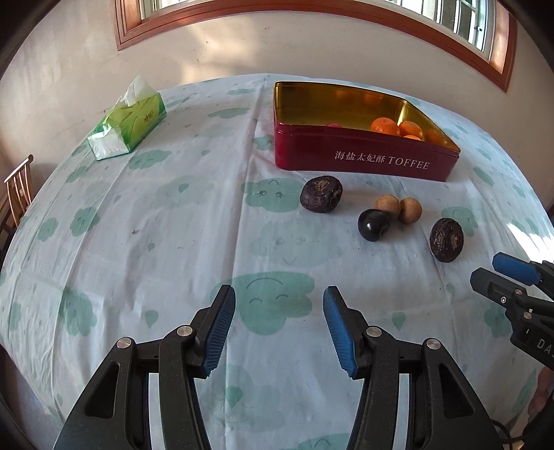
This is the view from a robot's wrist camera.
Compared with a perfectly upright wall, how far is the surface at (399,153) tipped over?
1°
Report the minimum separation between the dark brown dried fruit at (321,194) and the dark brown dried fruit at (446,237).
8 cm
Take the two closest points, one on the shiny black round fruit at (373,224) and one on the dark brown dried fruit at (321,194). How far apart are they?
2 cm
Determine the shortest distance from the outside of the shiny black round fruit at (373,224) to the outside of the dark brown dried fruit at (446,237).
4 cm
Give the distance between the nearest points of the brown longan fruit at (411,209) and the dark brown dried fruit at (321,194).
6 cm
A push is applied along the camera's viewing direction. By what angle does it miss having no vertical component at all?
53°
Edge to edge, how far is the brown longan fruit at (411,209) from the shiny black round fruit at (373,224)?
2 cm
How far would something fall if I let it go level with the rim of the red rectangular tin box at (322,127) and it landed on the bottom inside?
5 cm
